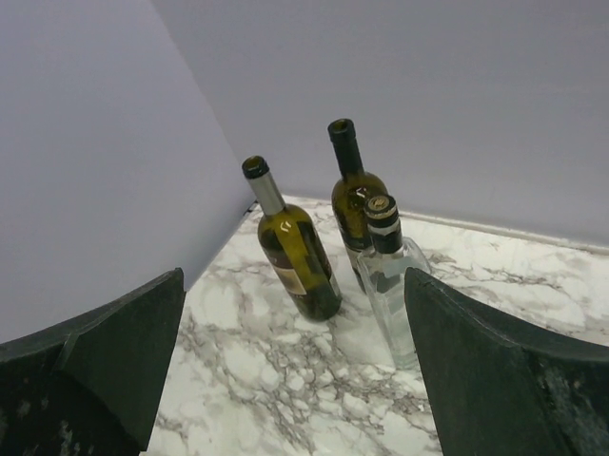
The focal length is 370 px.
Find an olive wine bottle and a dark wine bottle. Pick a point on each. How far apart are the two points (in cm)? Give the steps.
Olive wine bottle: pixel (300, 261), depth ≈ 47.9 cm
Dark wine bottle: pixel (352, 203), depth ≈ 45.5 cm
Gap across the image ≈ 9.7 cm
Depth gap = 47.9 − 45.5 = 2.4 cm
Distance = √(gap across the image² + depth gap²) = √(9.7² + 2.4²) = 10.0 cm
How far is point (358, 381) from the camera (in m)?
0.51
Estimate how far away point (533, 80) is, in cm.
43.1
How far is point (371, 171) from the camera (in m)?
0.67
